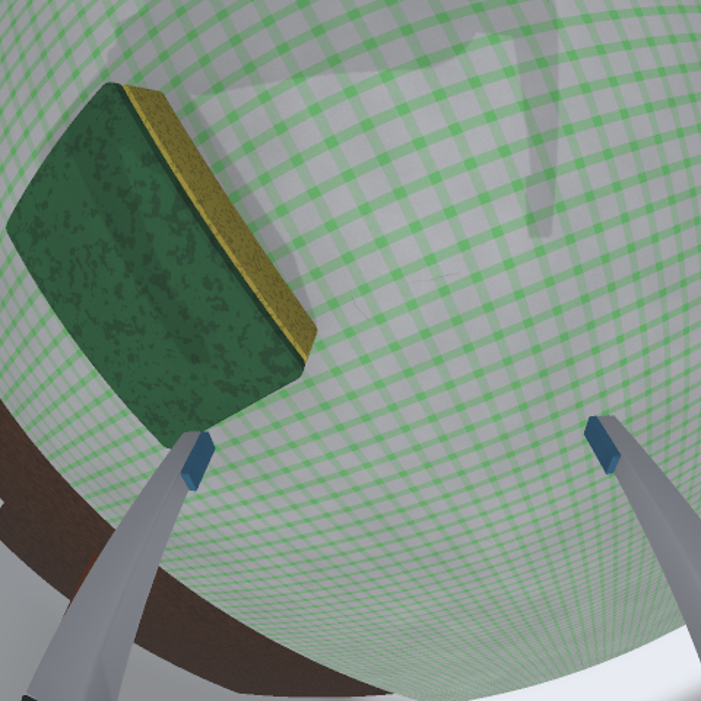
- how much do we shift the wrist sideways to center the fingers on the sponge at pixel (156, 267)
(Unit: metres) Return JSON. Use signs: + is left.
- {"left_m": 0.068}
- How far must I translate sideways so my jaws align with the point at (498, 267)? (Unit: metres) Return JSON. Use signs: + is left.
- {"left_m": -0.036}
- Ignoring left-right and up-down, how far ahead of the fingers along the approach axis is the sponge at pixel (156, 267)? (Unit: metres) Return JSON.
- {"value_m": 0.020}
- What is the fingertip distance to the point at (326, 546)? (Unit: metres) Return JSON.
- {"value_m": 0.144}
